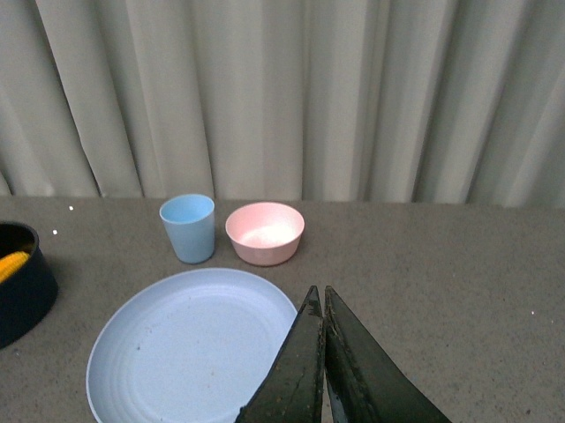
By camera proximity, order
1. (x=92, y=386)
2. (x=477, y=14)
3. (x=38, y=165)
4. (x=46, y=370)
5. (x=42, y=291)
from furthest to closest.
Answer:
(x=38, y=165)
(x=477, y=14)
(x=42, y=291)
(x=46, y=370)
(x=92, y=386)

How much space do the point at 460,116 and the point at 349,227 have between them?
0.885 ft

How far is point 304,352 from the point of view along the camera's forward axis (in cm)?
7.3

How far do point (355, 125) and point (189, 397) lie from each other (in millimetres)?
475

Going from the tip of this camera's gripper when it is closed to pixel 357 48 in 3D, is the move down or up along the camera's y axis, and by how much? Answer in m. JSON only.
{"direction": "up", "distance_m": 0.279}

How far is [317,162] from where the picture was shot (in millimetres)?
671

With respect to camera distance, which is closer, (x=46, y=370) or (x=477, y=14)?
(x=46, y=370)

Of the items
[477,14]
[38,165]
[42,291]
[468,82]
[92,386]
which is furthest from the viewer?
[38,165]

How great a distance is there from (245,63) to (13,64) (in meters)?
0.36

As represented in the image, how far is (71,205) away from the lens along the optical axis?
2.214ft

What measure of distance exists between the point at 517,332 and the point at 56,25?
0.74m

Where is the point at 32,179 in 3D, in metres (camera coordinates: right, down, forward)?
(-0.500, -0.073, 0.694)

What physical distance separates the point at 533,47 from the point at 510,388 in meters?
0.51

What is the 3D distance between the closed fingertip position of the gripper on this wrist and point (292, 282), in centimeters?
40.0

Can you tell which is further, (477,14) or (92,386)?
(477,14)

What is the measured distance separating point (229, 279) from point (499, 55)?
52.2 cm

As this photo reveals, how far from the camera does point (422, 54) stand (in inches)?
21.35

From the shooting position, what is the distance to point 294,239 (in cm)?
50.4

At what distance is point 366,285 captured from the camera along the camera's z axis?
487mm

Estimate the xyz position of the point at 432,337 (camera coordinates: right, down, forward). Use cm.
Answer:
(17.6, 14.4, 41.2)

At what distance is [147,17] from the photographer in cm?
49.7

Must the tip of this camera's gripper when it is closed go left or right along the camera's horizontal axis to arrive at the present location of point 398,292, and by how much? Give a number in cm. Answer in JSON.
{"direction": "right", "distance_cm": 14.9}

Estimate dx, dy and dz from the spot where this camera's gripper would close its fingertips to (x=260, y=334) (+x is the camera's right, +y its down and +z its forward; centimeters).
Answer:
(-3.4, 11.6, 30.9)

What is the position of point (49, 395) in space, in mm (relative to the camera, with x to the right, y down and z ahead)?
(-240, 185, 358)

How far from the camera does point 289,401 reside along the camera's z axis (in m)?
0.06

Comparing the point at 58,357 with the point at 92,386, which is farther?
the point at 58,357

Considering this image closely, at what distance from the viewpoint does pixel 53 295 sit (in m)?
0.46
